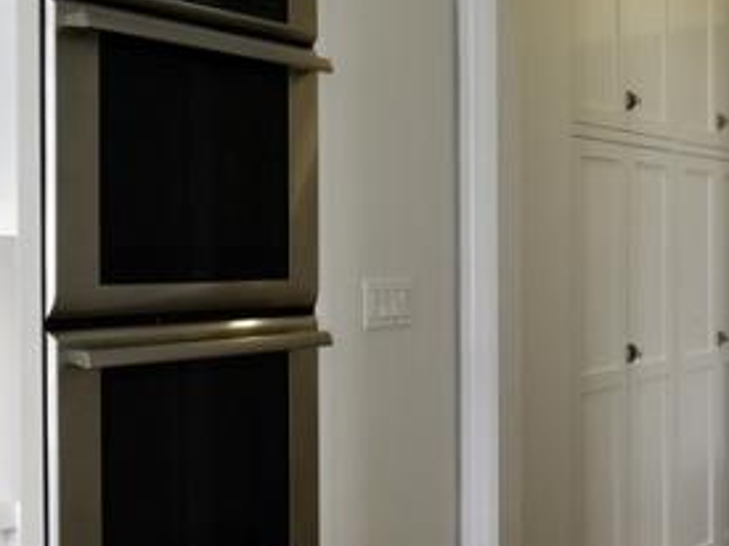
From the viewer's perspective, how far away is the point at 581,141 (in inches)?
142

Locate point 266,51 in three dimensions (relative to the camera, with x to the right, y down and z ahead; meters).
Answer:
(-0.18, -0.41, 2.08)

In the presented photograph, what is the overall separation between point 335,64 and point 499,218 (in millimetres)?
673

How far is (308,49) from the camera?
2.23 metres

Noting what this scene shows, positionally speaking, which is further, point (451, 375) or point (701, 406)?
point (701, 406)

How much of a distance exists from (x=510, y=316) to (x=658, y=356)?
4.39ft

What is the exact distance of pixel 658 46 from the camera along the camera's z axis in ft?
13.5

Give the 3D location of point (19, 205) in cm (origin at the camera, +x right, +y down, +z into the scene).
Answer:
(-53, -10, 166)

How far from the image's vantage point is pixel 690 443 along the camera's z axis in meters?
4.38

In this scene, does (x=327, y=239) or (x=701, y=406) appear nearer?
(x=327, y=239)

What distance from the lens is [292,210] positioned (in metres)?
2.19

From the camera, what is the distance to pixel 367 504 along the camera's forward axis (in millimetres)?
2598

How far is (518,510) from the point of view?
3.03 metres

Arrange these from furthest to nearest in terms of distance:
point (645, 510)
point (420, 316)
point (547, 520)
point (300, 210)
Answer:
point (645, 510) → point (547, 520) → point (420, 316) → point (300, 210)

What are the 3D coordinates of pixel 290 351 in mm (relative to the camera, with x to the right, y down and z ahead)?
(-146, 152, 2168)

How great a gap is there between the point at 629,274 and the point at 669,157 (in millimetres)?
548

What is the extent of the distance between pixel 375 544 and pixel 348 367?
17.1 inches

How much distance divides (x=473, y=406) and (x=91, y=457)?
4.52 feet

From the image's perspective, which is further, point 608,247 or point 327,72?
point 608,247

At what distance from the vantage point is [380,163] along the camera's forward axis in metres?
2.66

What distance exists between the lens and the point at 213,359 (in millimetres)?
1991

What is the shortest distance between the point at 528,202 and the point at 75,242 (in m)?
1.83

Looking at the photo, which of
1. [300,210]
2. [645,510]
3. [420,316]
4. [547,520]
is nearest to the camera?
[300,210]
